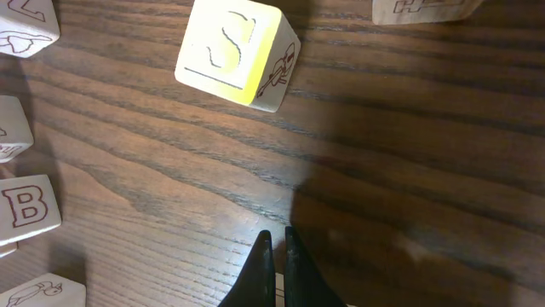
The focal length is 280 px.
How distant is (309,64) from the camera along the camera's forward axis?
0.350 feet

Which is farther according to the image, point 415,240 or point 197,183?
point 197,183

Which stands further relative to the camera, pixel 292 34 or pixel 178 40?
pixel 178 40

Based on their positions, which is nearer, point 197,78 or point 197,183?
point 197,78

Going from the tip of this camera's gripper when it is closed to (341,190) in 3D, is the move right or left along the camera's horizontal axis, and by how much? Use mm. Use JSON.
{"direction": "right", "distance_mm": 28}

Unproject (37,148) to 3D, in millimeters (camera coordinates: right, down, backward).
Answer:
(-133, -2, -156)

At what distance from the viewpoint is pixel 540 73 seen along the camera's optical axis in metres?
0.085

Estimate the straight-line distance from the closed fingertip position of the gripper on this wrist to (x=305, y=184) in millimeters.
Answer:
30

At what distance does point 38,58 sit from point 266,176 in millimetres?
146

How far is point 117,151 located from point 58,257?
0.251 ft

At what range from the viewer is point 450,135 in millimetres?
94

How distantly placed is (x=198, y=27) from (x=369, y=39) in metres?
0.060

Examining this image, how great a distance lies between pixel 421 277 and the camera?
0.323ft

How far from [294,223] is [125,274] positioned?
0.095m

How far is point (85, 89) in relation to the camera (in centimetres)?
14.2

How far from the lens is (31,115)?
15.6 cm

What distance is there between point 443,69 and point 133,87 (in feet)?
0.431

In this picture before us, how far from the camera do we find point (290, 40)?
9.4cm

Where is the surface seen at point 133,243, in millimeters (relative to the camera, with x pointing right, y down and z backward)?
(-69, 46, -138)

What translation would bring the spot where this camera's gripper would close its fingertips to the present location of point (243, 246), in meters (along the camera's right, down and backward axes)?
(-0.011, 0.006, -0.025)

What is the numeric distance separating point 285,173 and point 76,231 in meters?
0.124

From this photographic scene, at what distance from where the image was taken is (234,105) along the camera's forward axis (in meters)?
0.117

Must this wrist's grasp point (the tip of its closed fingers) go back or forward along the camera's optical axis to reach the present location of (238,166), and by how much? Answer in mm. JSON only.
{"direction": "forward", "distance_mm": 23}

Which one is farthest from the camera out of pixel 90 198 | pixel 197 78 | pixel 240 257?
pixel 90 198

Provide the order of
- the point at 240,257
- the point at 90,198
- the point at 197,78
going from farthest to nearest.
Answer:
the point at 90,198 → the point at 240,257 → the point at 197,78

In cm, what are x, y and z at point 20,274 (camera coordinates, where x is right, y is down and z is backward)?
(-15.1, 7.4, -16.5)

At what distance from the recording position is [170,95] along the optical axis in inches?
4.99
